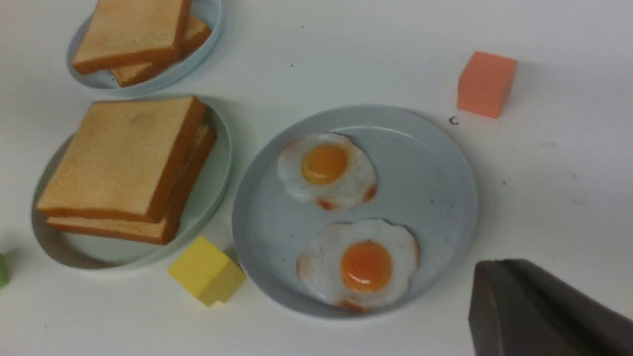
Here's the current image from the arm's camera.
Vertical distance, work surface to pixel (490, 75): 3.6 cm
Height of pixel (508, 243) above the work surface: 0.0 cm
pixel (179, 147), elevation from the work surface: 4.3 cm
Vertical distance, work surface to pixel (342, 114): 1.6 cm
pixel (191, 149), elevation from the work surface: 2.0 cm
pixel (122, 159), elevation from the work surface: 4.4 cm
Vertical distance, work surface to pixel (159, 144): 4.8 cm
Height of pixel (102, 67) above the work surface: 2.3 cm
